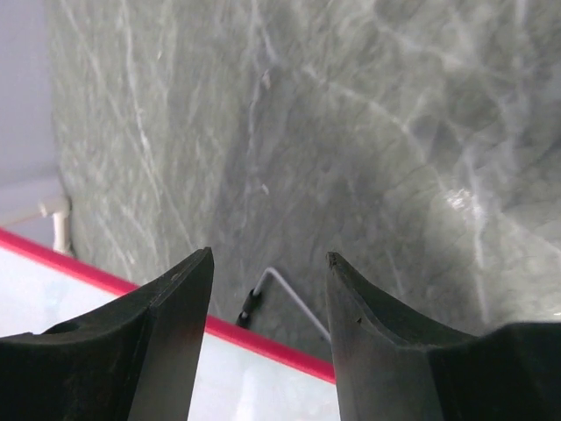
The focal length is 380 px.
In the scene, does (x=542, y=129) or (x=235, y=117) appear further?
(x=235, y=117)

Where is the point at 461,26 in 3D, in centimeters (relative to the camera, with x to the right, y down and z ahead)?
(7.0, -7.1, 14.5)

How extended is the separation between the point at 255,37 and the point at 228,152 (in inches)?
3.47

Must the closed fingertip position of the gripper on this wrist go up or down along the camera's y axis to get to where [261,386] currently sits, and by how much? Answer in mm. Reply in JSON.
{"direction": "down", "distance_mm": 73}

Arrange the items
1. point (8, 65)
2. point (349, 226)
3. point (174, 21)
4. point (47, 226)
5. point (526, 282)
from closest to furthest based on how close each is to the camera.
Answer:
point (526, 282) < point (349, 226) < point (174, 21) < point (8, 65) < point (47, 226)

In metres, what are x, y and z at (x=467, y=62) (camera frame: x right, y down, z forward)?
(0.073, -0.058, 0.147)

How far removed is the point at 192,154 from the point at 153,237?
0.175 m

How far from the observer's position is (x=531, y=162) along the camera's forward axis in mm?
142

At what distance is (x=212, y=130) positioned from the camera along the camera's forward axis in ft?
0.959

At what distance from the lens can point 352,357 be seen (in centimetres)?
8.1

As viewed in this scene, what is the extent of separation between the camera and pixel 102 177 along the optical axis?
53.3cm

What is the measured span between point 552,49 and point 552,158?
0.037 meters

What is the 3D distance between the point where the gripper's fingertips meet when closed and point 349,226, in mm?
85

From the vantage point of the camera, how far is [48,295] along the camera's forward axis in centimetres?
19.3

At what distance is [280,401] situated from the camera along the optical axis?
0.200 metres

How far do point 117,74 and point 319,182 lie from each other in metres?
0.278

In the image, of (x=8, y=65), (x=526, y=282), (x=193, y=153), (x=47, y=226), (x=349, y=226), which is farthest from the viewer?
(x=47, y=226)

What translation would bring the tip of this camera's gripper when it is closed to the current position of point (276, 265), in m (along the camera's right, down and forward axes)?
(0.002, 0.023, 0.140)

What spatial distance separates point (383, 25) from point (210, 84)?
14.5cm

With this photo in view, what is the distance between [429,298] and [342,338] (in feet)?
0.386

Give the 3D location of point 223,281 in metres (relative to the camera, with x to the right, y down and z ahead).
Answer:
(-0.054, 0.068, 0.361)

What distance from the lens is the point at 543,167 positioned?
14.0cm

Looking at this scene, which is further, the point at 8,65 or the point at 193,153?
the point at 8,65

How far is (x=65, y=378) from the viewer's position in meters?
0.054

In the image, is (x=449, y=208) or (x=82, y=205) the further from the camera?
(x=82, y=205)

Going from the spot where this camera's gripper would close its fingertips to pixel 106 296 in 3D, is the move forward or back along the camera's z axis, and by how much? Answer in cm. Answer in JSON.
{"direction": "forward", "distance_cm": 2.7}

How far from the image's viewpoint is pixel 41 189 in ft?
2.418
